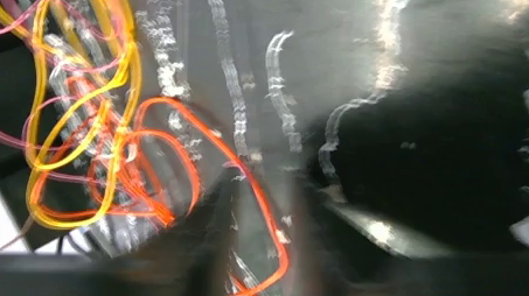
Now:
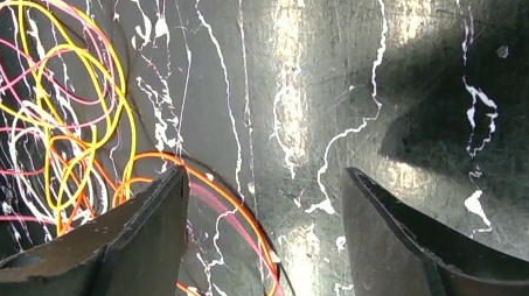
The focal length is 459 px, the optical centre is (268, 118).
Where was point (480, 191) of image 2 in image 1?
out of view
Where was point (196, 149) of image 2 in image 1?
[203, 100]
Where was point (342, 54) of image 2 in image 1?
out of view
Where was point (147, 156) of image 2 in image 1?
[160, 103]
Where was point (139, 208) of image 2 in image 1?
on the gripper
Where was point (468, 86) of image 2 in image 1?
out of view
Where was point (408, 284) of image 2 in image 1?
on the gripper
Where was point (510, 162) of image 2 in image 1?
out of view
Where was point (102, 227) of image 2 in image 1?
on the gripper
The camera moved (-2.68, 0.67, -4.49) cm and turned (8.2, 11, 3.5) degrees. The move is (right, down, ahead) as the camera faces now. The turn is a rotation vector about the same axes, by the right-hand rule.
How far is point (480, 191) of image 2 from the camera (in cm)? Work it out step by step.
Match in image 1: out of view, so can't triangulate
Depth by eye: about 13.8 cm
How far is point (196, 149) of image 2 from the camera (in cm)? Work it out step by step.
Match in image 1: (203, 100)
Lens distortion: small
Without the rotation = (203, 100) rotated by (-8.2, -11, -3.5) degrees = (110, 174)
Shift in x = 110 - 196 = -86 px
Pixels from centre = 110 - 268 = -158 px
Depth = (focal length * move right - pixels from centre * move ahead) / shift = (459 * (-2.68) - (-158) * (-4.49)) / (-86) = (-1230.12 - 709.42) / (-86) = -1939.54 / (-86) = 22.6 cm
